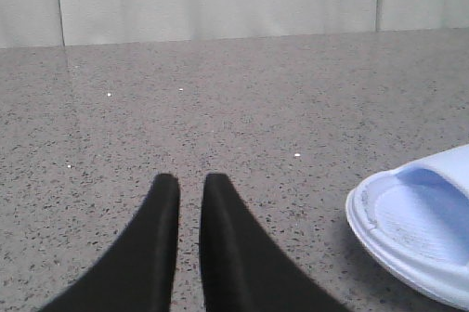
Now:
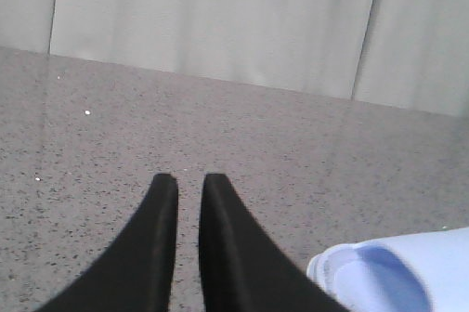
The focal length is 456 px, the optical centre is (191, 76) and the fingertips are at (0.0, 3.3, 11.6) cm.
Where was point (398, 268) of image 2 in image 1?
[443, 186]
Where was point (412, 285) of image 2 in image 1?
[461, 200]
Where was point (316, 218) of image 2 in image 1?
[352, 153]
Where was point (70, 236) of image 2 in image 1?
[107, 214]
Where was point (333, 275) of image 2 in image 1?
[374, 203]
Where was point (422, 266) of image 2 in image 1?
[466, 179]
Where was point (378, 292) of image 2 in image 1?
[425, 212]
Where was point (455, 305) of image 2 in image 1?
out of view
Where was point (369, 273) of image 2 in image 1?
[413, 196]
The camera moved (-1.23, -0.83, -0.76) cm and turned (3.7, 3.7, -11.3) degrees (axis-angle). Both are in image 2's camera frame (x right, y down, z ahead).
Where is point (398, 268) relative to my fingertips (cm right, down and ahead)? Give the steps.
Match in image 1: (443, 186)
Lens distortion: small
Corrected for the turn = (443, 186) rotated by (-3.7, -3.7, 11.3) degrees = (382, 258)
Shift in x = 382 - 398 = -16 px
Pixels from centre = 382 - 191 = 191 px
Depth = (focal length * move right - pixels from centre * move ahead) / shift = (456 * (-1.23) - 191 * (-0.76)) / (-16) = (-560.88 - (-145.16)) / (-16) = -415.72 / (-16) = 26.0 cm
Right of the camera: about 11.6 cm
Down from the camera: about 10.8 cm
From the fingertips = (right, down, depth) - fingertips = (11.6, 10.8, 26.0) - (0.0, 3.3, 11.6) = (11.6, 7.5, 14.4) cm
Is that point where the fingertips would close? no
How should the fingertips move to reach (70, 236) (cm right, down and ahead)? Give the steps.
Match in image 1: (107, 214)
Lens distortion: small
Corrected for the turn = (107, 214) rotated by (-3.7, -3.7, 11.3) degrees = (45, 226)
Shift in x = 45 - 70 = -25 px
Pixels from centre = 45 - 191 = -146 px
Depth = (focal length * move right - pixels from centre * move ahead) / shift = (456 * (-1.23) - (-146) * (-0.76)) / (-25) = (-560.88 - 110.96) / (-25) = -671.84 / (-25) = 26.9 cm
Right of the camera = (x - centre x) * depth / focal length = (70 - 191) * 26.9 / 456 = -7.1 cm
Down from the camera = (y - centre y) * depth / focal length = (236 - 76) * 26.9 / 456 = 9.4 cm
From the fingertips = (right, down, depth) - fingertips = (-7.1, 9.4, 26.9) - (0.0, 3.3, 11.6) = (-7.1, 6.1, 15.3) cm
Is that point where the fingertips would close? no
